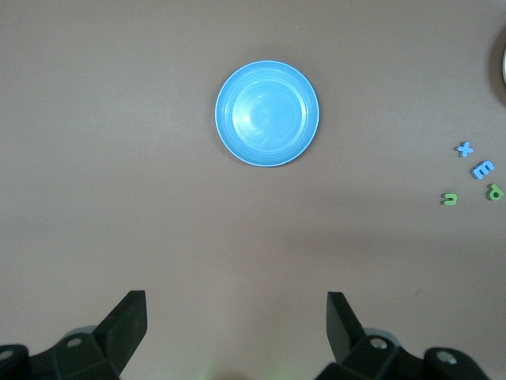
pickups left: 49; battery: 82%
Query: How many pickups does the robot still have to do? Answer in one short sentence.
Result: There are 49 pickups left.
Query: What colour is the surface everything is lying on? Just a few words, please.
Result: Greyish beige
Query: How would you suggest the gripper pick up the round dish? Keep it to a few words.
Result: Grasp it by the rim
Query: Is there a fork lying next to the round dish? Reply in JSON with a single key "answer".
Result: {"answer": "no"}
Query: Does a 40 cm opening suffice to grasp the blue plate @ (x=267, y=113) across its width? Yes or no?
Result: yes
